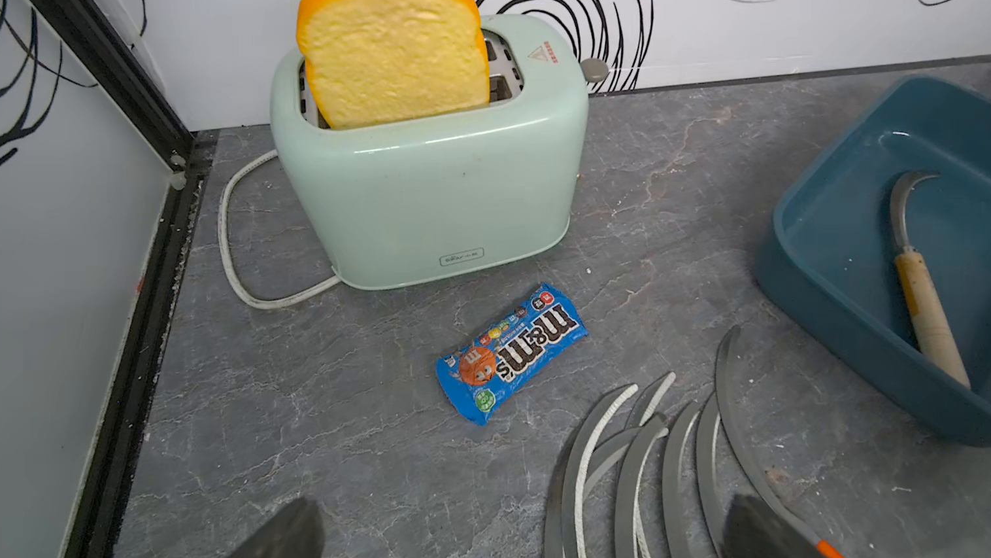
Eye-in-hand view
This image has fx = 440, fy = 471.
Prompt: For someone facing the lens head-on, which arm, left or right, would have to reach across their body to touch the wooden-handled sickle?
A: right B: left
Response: A

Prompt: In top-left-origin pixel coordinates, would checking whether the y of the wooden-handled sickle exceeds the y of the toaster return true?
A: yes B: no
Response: A

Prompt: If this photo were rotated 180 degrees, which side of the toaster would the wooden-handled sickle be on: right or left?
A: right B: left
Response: B

